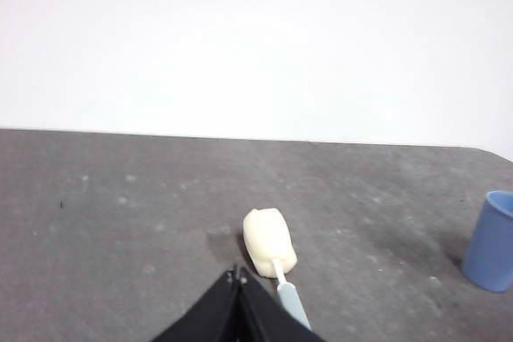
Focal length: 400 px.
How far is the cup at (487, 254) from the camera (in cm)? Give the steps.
Physical span ≈ 12.2 cm
Opposite edges: (487, 193), (487, 289)
Span in the image = 289 - 193 = 96 px
Distance = focal length · physical span / span in the image = 400 · 12.2 / 96 = 50.8 cm
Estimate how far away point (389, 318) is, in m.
0.431
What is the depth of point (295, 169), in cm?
75.9
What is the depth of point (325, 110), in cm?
87.7
